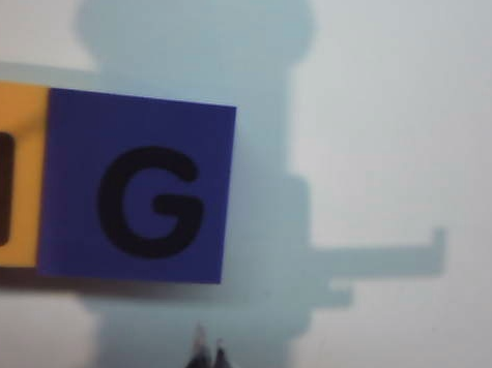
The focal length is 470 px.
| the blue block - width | 5.3 cm |
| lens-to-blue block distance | 13.9 cm |
